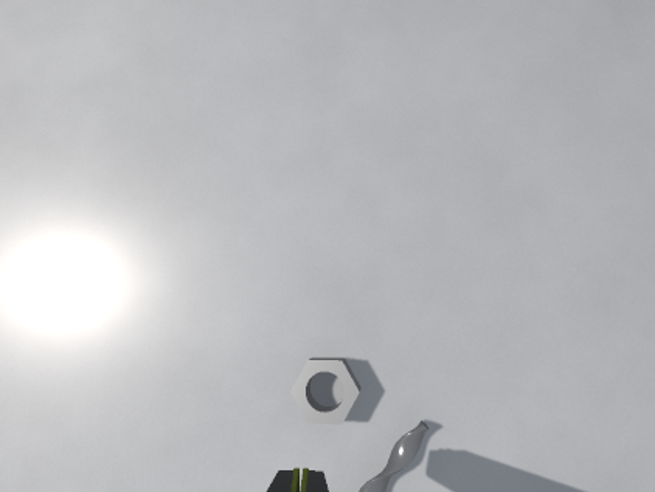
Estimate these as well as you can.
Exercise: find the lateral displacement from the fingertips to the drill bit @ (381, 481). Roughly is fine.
Right 2 centimetres.
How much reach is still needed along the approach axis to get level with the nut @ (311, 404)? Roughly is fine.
4 centimetres.
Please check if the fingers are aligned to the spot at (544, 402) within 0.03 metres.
No.
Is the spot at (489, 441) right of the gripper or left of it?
Right.
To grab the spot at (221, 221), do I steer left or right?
Left.
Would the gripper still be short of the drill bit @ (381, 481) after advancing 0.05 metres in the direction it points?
No.
